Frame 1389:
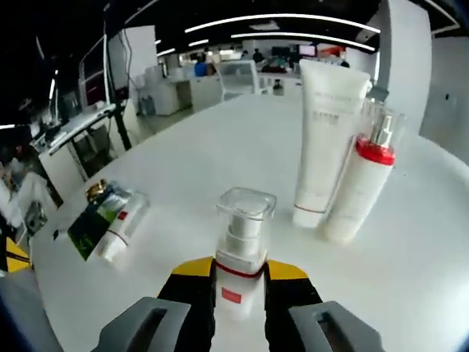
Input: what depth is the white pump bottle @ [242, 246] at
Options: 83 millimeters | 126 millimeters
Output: 83 millimeters
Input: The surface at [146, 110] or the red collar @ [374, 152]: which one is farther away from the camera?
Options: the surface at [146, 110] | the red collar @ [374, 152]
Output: the surface at [146, 110]
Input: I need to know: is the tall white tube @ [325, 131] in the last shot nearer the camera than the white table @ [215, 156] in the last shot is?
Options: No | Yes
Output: Yes
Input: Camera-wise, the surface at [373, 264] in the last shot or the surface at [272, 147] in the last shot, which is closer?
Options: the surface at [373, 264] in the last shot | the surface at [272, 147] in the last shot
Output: the surface at [373, 264] in the last shot
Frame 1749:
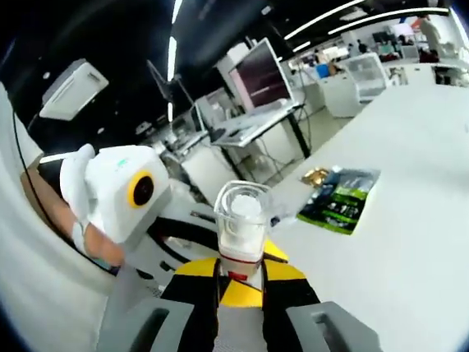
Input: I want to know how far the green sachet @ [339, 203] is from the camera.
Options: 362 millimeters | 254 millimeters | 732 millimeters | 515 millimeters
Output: 254 millimeters
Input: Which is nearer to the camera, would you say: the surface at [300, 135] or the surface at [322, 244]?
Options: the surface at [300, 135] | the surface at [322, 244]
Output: the surface at [322, 244]
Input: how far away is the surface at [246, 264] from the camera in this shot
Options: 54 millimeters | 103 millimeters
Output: 103 millimeters
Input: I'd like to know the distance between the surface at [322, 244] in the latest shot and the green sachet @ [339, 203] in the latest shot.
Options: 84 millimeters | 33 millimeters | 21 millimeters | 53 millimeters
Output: 84 millimeters
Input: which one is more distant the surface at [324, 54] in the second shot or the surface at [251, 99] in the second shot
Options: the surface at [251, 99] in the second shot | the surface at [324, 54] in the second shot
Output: the surface at [324, 54] in the second shot
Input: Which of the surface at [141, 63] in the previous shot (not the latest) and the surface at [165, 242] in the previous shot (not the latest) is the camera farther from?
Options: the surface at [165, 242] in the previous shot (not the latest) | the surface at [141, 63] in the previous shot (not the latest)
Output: the surface at [141, 63] in the previous shot (not the latest)
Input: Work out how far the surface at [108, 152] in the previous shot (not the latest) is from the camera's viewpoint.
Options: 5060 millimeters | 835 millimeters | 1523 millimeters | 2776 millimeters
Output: 1523 millimeters
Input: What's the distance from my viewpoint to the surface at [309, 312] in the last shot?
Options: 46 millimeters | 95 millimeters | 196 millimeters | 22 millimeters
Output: 46 millimeters
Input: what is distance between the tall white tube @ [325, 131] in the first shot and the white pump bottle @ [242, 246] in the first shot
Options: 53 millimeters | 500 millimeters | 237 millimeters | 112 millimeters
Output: 112 millimeters
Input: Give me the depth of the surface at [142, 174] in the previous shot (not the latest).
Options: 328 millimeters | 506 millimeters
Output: 328 millimeters
